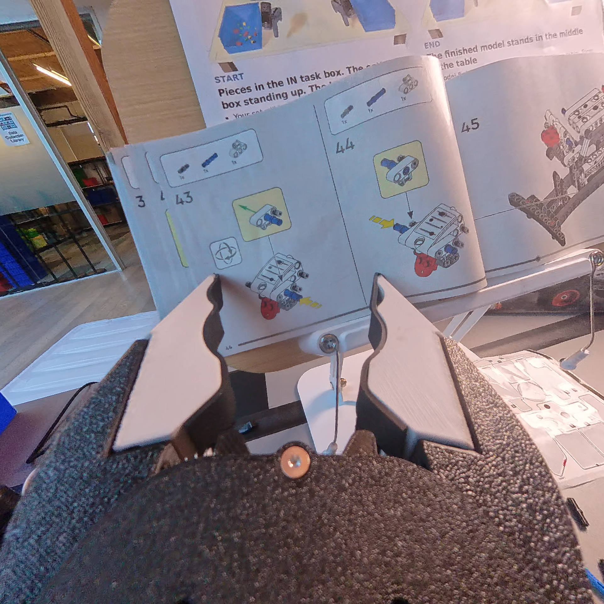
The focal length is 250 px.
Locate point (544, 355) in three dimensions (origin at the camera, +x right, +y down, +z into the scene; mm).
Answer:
(283, 63, 297)

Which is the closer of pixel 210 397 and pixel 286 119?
pixel 210 397

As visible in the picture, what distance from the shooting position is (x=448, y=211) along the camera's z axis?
14.5 cm

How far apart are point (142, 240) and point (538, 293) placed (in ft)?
1.522

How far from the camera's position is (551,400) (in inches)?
9.99

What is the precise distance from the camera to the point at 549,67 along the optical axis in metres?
0.159

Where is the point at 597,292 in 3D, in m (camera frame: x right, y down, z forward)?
(0.386, -0.013, 0.330)

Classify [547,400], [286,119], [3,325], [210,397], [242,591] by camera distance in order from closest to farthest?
[242,591] → [210,397] → [286,119] → [547,400] → [3,325]

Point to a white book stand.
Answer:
(330, 392)

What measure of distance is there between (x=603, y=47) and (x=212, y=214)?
0.294 metres

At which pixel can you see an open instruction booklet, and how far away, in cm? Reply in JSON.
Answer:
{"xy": [294, 212], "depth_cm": 14.3}

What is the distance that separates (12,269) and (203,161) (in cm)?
505.6

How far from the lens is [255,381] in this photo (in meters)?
0.355

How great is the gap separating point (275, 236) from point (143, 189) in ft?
0.249

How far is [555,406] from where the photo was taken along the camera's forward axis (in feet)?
0.817

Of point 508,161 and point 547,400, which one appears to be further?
point 547,400

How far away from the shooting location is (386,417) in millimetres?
67

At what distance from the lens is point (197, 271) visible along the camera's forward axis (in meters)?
0.144

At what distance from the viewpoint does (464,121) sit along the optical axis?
0.508 ft
